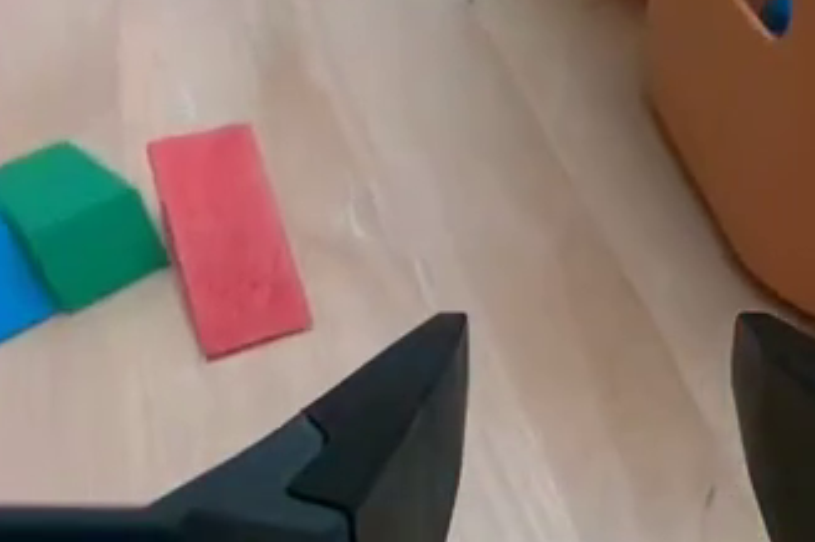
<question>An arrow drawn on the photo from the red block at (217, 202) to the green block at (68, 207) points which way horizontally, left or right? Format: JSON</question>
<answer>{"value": "left"}</answer>
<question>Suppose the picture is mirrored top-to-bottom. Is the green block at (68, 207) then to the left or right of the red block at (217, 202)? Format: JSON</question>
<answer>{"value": "left"}</answer>
